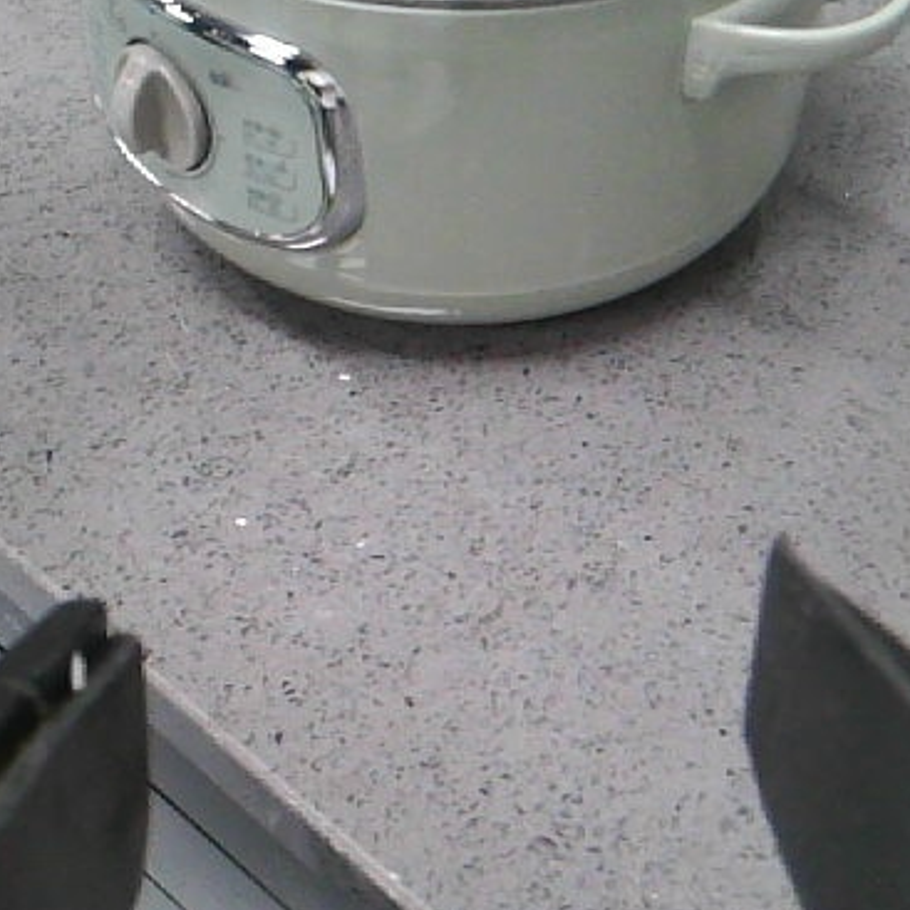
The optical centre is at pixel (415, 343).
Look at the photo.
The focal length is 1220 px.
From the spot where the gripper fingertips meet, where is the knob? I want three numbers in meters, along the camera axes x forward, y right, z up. (0.238, -0.078, 0.099)
